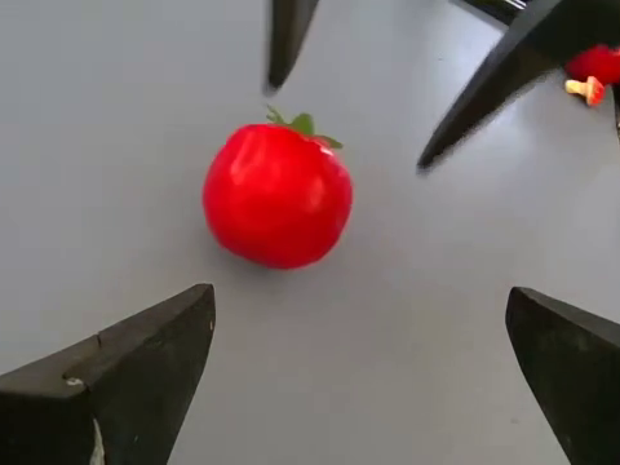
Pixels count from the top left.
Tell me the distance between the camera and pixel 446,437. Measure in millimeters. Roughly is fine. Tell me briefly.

Looks like 192 mm.

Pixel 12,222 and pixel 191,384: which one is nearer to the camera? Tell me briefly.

Pixel 191,384, by the look of it.

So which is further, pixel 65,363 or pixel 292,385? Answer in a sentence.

Pixel 292,385 is farther.

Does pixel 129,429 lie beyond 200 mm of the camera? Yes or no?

no

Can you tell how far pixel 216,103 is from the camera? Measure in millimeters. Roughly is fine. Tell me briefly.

About 257 mm.

